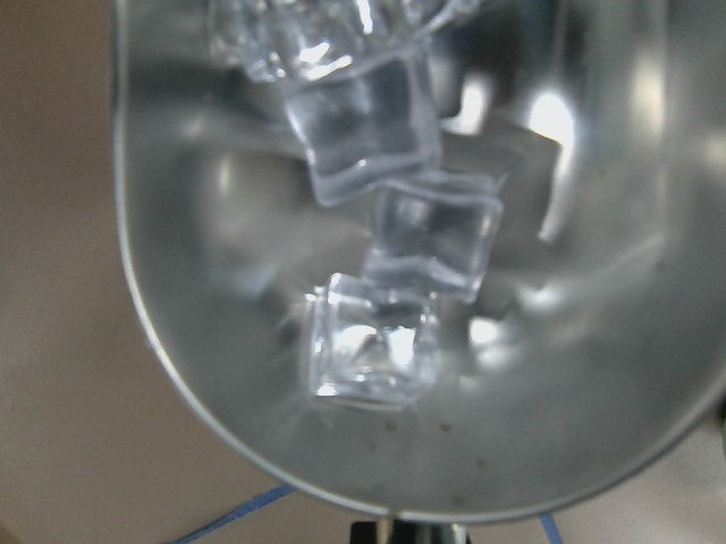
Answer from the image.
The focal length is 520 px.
- the surface at (140, 511) depth estimate: 35.2cm
- camera-to-surface at (204, 341) distance: 16.2cm
- the surface at (538, 347) depth from viewpoint: 19.8cm
